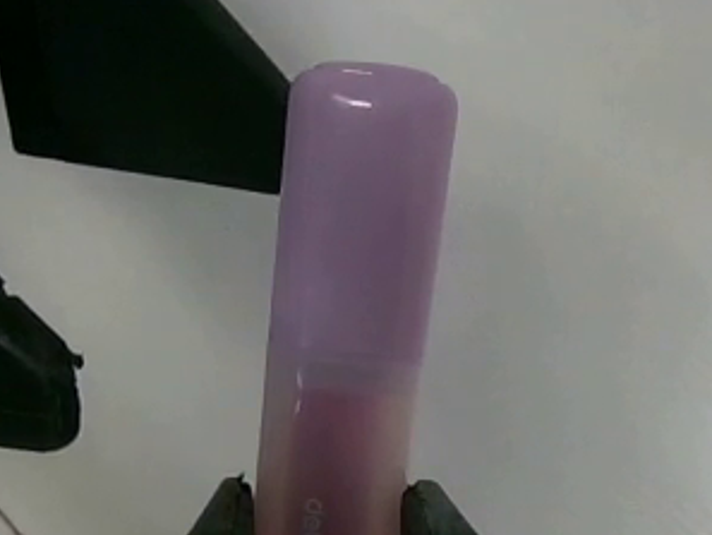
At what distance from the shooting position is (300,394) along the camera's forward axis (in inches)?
5.37

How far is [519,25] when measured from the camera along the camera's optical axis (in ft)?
1.252

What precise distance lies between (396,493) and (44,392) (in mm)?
59

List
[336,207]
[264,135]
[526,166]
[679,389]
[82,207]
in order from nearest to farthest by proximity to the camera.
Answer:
[336,207], [264,135], [679,389], [526,166], [82,207]

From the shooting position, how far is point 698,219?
1.151 feet

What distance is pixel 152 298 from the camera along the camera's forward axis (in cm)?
43.2

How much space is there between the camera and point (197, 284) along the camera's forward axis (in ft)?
1.391

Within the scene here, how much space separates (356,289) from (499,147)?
0.845ft

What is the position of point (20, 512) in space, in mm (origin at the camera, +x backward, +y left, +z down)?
(-449, 164, 119)

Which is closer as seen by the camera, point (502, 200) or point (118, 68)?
point (118, 68)

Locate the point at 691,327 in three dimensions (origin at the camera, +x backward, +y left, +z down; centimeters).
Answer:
(-34.8, -12.4, 2.2)

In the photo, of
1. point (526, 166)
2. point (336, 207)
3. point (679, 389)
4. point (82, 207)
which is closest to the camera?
point (336, 207)

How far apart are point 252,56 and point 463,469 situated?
0.236 metres

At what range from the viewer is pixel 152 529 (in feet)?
1.387

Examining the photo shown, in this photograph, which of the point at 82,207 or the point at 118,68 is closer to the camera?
the point at 118,68

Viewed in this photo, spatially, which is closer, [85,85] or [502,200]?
[85,85]

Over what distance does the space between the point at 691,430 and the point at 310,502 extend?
245 mm

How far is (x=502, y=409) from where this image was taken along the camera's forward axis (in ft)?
1.215

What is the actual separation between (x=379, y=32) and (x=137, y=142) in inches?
8.90

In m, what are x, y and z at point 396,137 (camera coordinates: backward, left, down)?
(-0.131, -0.006, -0.017)

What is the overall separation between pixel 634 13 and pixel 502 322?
0.415 ft

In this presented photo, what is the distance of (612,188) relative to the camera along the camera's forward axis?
0.363 meters

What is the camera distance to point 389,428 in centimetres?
14.0
